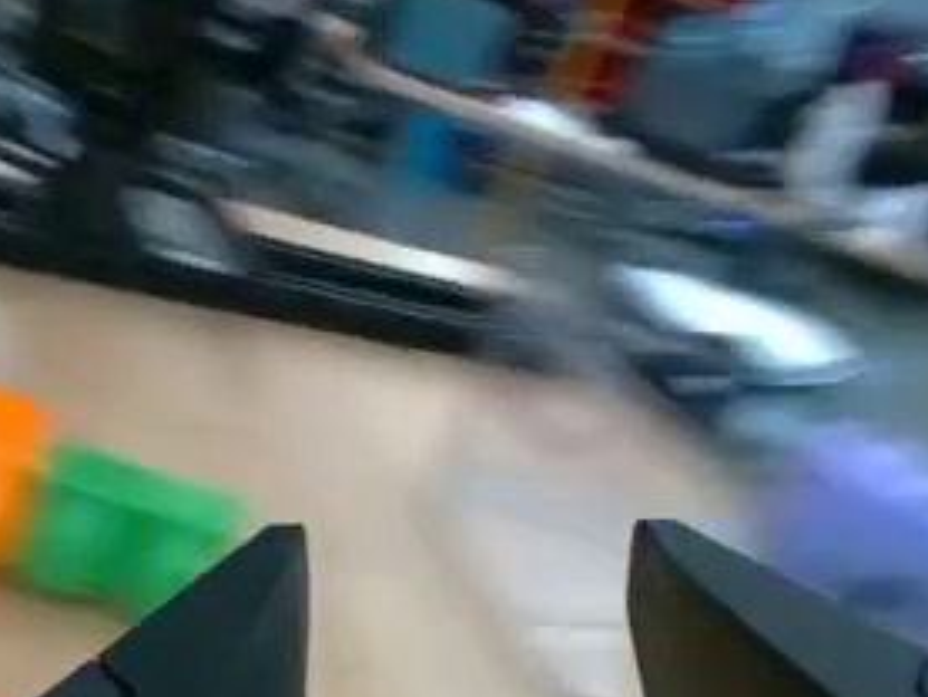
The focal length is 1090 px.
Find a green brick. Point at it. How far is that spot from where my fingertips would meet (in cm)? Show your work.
Where the fingertips would meet: at (467, 563), depth: about 10.9 cm
Green brick: at (135, 527), depth: about 32.2 cm
Forward = object depth - fingertip depth = 32.2 - 10.9 = 21.3 cm
Right of the fingertips: about -7.8 cm
Down from the fingertips: about 2.6 cm
Total distance = sqrt(forward^2 + right^2 + down^2) = sqrt(21.3^2 + (-7.8)^2 + 2.6^2) = 22.8 cm
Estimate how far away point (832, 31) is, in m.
3.291
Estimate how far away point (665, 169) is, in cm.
249.2
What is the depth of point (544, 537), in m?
0.465
